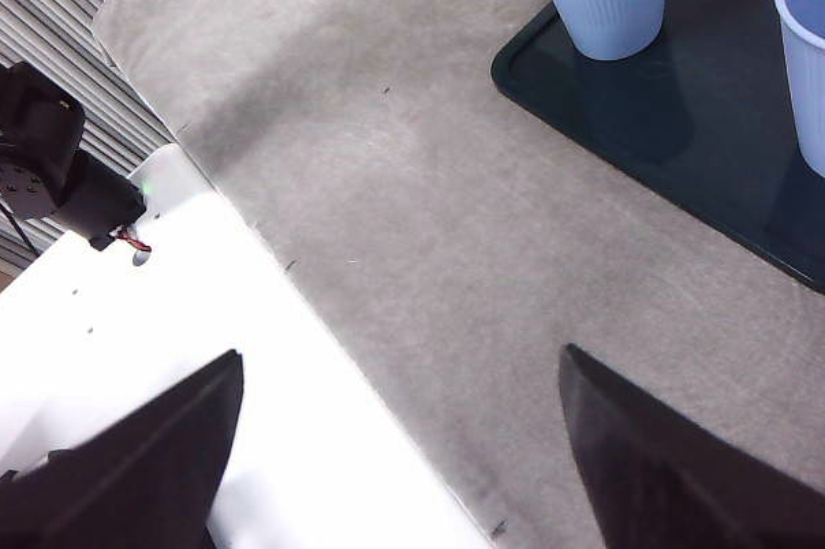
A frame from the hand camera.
Q1. If the image is split into two equal columns numbered 0 and 1 from the left, which holds the tray seen at (690, 115), column 1 or column 0?
A1. column 1

Q2. In a top-bottom mirrored copy of this photo, which side shows the tray seen at (690, 115), right or left?
A2. right

